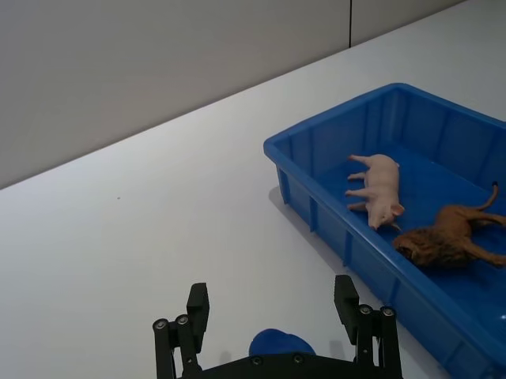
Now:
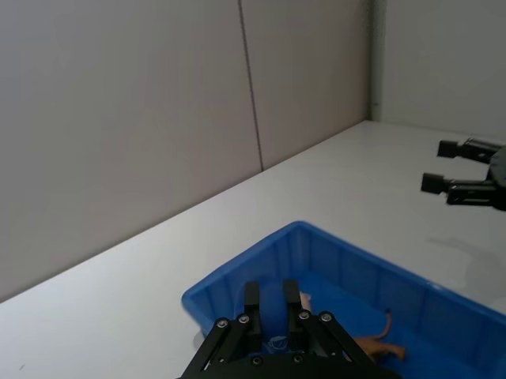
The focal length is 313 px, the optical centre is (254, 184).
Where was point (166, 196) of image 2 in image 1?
[243, 65]
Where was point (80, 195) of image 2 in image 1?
[159, 52]
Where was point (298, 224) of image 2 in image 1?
[397, 86]
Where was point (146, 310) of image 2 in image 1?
[224, 166]
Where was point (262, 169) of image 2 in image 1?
[349, 45]
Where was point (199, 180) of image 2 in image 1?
[279, 50]
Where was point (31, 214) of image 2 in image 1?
[116, 67]
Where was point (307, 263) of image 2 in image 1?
[397, 134]
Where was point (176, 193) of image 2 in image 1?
[254, 63]
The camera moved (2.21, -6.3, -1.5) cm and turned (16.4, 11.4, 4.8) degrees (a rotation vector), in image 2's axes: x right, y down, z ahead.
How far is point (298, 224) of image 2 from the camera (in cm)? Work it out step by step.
Match in image 1: (397, 86)
Lens distortion: small
With the camera's turn undone = (397, 86) rotated by (-16.4, -11.4, -4.8) degrees = (318, 174)
Shift in y = 174 - 224 = -50 px
Pixels from centre = 174 - 184 = -10 px
Depth = (focal length * move down - pixels from centre * move ahead) / shift = (313 * (-6.3) - (-10) * (-1.5)) / (-50) = (-1971.9 - 15) / (-50) = -1986.9 / (-50) = 39.7 cm
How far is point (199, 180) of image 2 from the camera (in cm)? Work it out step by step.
Match in image 1: (279, 50)
Lens distortion: small
With the camera's turn undone = (279, 50) rotated by (-16.4, -11.4, -4.8) degrees = (210, 147)
Shift in y = 147 - 180 = -33 px
Pixels from centre = 147 - 184 = -37 px
Depth = (focal length * move down - pixels from centre * move ahead) / shift = (313 * (-6.3) - (-37) * (-1.5)) / (-33) = (-1971.9 - 55.5) / (-33) = -2027.4 / (-33) = 61.4 cm
